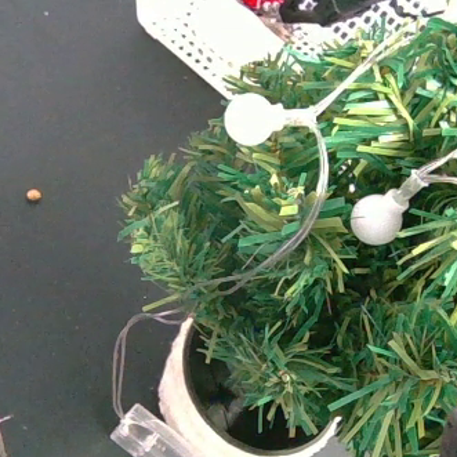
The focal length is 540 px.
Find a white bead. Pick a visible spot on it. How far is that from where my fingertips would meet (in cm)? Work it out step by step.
Where the fingertips would meet: pixel (226, 444), depth ~ 9.6 cm
White bead: pixel (376, 220), depth ~ 15.7 cm
Forward = object depth - fingertip depth = 15.7 - 9.6 = 6.1 cm
Right of the fingertips ~ 4.4 cm
Down from the fingertips ~ -4.4 cm
Distance = sqrt(forward**2 + right**2 + down**2) = sqrt(6.1**2 + 4.4**2 + (-4.4)**2) = 8.7 cm
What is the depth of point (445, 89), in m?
0.157
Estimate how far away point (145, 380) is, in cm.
34.4
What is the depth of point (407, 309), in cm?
14.3
